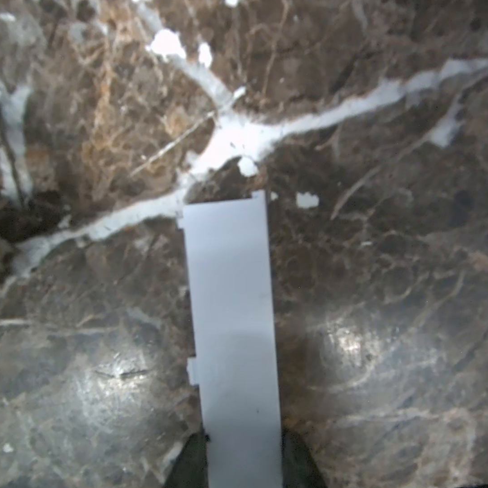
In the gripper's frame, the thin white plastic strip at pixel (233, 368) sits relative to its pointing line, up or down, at 1.9 cm up.
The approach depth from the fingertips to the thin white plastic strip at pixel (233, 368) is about 0.9 cm.
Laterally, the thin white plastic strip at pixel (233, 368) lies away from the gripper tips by 0.4 cm to the left.
